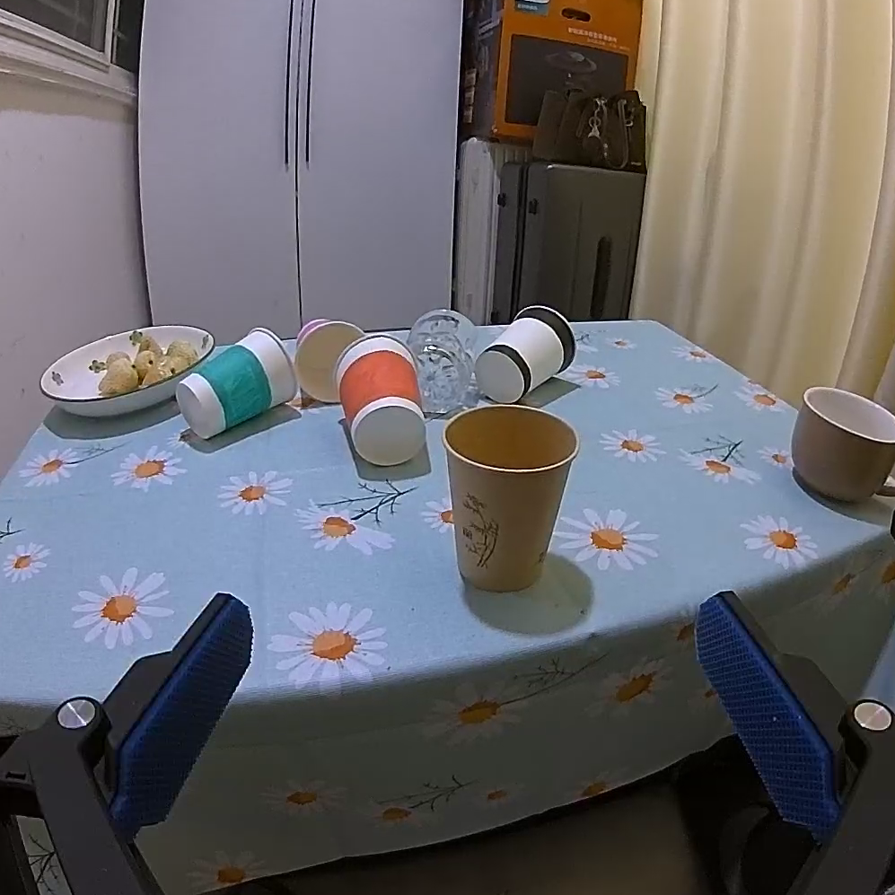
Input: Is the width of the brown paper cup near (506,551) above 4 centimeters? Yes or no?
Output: Yes.
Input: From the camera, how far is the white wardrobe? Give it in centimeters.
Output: 134 centimeters.
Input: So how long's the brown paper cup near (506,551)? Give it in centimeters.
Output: 10 centimeters.
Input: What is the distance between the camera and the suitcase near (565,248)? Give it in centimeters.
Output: 133 centimeters.
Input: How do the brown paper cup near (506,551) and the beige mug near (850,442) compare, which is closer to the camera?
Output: The brown paper cup.
